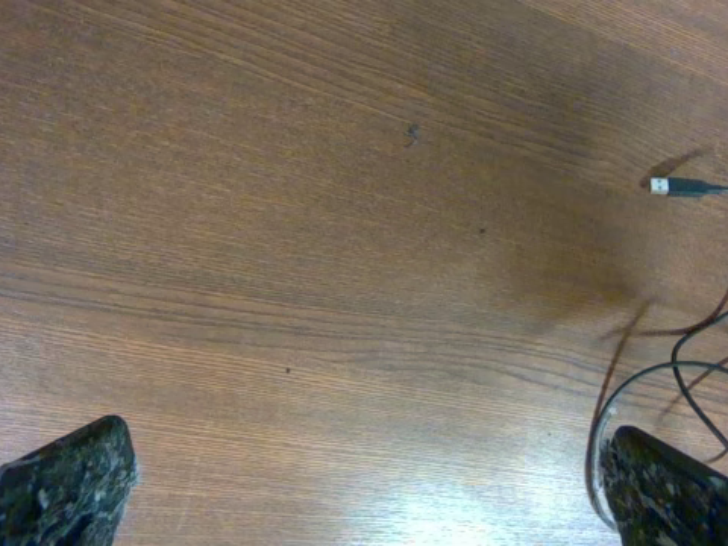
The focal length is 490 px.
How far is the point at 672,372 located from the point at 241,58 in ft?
1.36

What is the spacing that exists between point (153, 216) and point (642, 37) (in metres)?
0.38

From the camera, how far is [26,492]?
0.07 m

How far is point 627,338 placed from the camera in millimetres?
392

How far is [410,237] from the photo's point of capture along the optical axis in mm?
344

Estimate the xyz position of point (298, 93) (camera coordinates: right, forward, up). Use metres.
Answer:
(-0.042, 0.319, 0.116)

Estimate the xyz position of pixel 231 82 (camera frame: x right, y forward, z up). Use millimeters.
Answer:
(-82, 309, 119)

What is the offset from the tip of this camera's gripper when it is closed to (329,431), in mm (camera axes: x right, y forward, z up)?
(-26, 247, -76)

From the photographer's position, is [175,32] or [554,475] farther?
[554,475]

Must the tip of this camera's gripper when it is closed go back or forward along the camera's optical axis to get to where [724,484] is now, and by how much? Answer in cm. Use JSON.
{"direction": "back", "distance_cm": 2.7}

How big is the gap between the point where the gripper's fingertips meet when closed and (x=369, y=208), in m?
0.25

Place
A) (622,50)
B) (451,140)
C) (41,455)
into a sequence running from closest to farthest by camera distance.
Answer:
(41,455)
(451,140)
(622,50)

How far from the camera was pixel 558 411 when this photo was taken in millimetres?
383

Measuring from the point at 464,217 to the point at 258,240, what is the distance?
5.70 inches

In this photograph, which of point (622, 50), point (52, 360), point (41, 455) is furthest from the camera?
point (622, 50)

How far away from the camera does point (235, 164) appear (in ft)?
1.03

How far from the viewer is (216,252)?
316 millimetres

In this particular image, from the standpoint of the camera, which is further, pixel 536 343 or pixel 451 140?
pixel 536 343

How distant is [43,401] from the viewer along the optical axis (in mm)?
300

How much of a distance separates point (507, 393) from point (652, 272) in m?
0.16

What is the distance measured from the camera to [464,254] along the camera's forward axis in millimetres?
354

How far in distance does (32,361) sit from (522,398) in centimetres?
33.1

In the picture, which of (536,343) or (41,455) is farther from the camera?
(536,343)

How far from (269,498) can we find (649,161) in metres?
0.38

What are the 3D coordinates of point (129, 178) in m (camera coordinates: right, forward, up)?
(-0.141, 0.301, 0.057)

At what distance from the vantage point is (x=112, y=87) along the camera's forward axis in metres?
0.29

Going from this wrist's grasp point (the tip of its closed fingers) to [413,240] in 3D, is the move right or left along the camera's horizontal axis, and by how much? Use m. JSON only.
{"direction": "right", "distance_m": 0.032}
